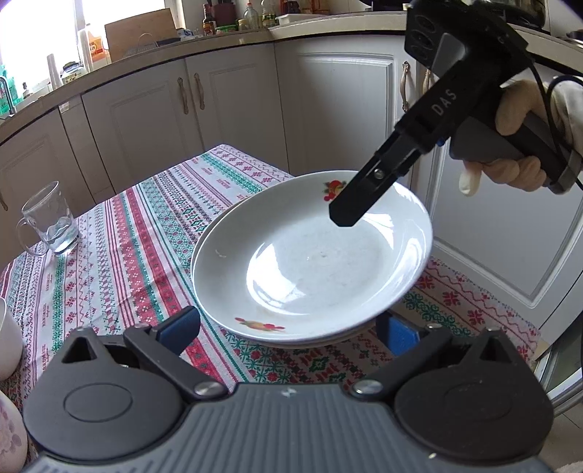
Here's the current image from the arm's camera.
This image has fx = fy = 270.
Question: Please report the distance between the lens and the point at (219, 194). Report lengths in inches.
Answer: about 14.7 inches

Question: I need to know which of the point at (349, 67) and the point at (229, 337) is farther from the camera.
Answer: the point at (349, 67)

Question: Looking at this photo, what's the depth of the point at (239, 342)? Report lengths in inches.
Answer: about 7.8 inches

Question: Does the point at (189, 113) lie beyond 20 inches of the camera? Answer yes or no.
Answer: yes

